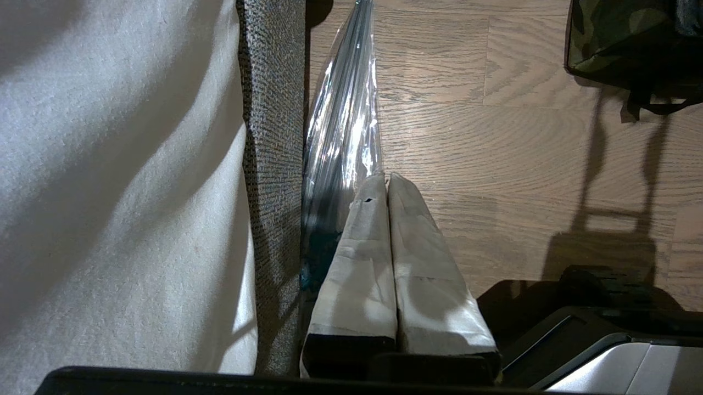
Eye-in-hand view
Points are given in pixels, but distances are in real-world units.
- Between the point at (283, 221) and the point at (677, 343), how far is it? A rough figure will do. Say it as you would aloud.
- Thirty-six centimetres.
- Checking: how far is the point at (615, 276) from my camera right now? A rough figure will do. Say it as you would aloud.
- Forty-six centimetres.
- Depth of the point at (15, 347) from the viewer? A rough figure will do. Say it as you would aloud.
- Eight centimetres.
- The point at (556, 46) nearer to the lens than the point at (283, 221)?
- No.
